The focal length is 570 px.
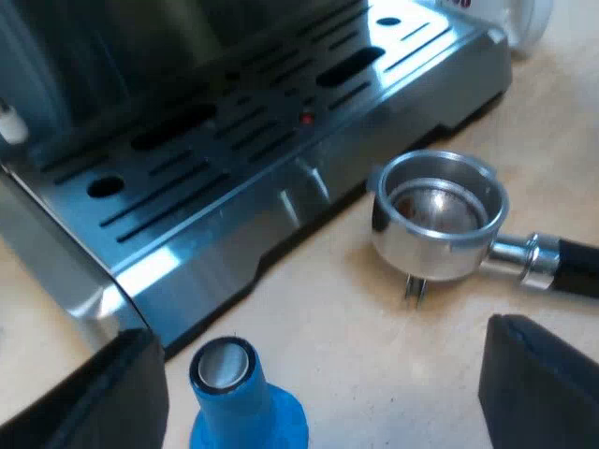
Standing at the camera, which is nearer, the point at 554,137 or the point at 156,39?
the point at 156,39

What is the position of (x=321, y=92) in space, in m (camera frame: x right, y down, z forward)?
(0.008, -0.088, 0.339)

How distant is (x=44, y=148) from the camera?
318 millimetres

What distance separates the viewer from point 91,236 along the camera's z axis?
0.884 feet

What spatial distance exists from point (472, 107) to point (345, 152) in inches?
4.57

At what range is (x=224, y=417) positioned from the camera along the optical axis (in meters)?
0.204

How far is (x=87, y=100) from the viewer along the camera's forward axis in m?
0.327

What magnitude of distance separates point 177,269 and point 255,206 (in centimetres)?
5.1

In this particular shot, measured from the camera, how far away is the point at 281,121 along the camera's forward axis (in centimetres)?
32.3

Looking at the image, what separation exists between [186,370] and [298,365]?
5.5 cm

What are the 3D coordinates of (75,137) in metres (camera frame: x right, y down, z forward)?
(-0.132, -0.058, 0.326)

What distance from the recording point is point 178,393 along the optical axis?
27.2cm

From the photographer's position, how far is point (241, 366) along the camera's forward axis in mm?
200

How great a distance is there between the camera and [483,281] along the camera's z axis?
0.303 meters

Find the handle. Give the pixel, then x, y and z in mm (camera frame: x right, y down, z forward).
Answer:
[573, 267], at (123, 14, 264)

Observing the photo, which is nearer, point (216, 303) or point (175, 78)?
point (216, 303)

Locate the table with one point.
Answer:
(374,327)

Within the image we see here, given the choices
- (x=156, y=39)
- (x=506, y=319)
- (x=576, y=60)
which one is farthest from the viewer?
(x=576, y=60)
